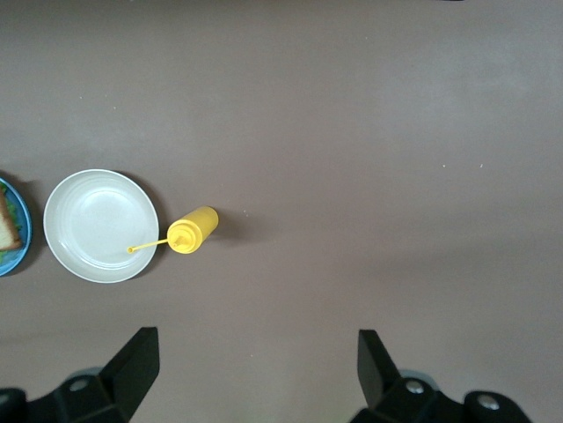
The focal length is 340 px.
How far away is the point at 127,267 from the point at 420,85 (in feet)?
1.945

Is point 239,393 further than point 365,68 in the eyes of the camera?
Yes

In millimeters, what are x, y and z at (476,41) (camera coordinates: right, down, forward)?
(315, -280, 552)

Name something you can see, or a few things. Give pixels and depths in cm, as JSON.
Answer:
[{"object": "yellow squeeze bottle", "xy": [192, 230], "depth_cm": 45.5}, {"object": "beige plate", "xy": [102, 226], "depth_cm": 59.9}]

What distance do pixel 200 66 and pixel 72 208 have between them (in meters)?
0.330

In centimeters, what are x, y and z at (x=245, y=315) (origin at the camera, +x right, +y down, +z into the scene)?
(-7.0, 18.8, 62.8)

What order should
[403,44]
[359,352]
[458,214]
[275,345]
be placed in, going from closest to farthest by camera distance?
[359,352] → [403,44] → [458,214] → [275,345]

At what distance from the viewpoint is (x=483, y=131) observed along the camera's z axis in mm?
574

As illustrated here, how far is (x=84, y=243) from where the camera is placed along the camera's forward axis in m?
0.603

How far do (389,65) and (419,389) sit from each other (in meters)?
0.561

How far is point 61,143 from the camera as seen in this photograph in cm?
58.2

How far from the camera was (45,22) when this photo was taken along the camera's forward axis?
0.552m

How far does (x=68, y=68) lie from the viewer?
0.563 meters

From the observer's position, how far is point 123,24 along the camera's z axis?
0.551 m

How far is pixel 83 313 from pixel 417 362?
2.085ft

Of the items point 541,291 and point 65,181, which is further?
point 541,291

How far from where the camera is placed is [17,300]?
24.71 inches

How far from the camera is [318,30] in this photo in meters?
0.551
